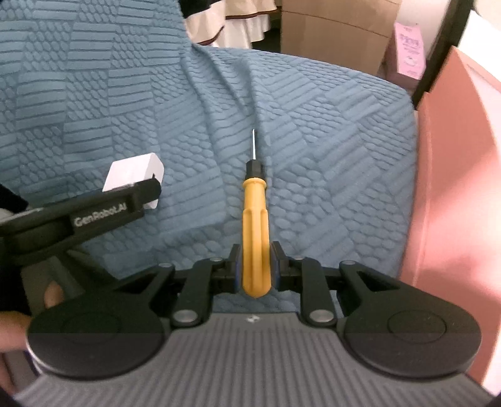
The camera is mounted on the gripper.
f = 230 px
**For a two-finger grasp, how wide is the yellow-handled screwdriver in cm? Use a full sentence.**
The true width of the yellow-handled screwdriver is 1.7 centimetres.

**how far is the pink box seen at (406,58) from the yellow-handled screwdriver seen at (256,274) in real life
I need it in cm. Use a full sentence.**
From the yellow-handled screwdriver seen at (256,274) to the pink box seen at (406,58) it is 111.7 centimetres.

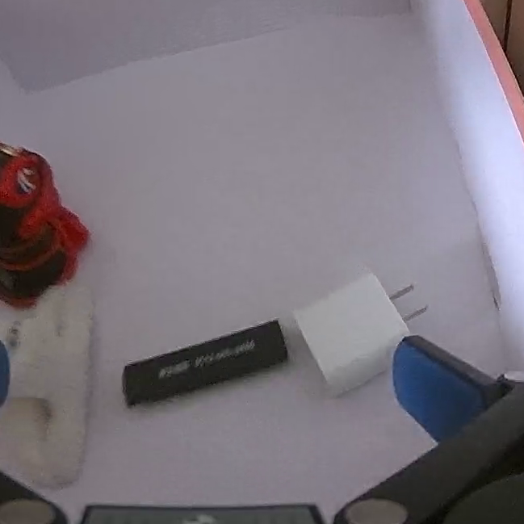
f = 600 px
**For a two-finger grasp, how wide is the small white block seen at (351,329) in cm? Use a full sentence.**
The true width of the small white block seen at (351,329) is 4.2 centimetres.

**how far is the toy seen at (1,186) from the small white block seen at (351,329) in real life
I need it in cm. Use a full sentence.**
From the small white block seen at (351,329) to the toy seen at (1,186) it is 18.4 centimetres.

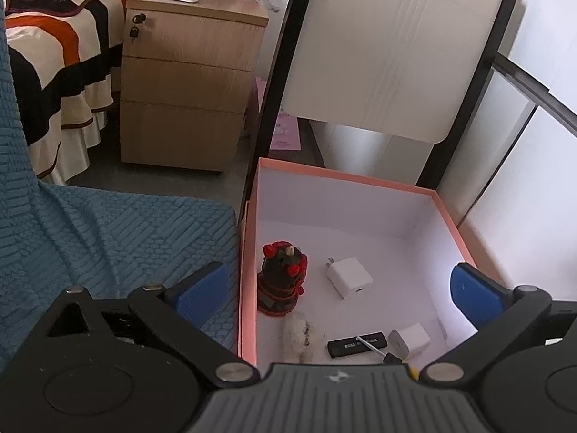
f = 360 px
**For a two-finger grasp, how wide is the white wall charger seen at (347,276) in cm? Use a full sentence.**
The true width of the white wall charger seen at (347,276) is 5.2 centimetres.

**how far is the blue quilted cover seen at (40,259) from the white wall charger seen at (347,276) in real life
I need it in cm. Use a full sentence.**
From the white wall charger seen at (347,276) to the blue quilted cover seen at (40,259) it is 45.6 centimetres.

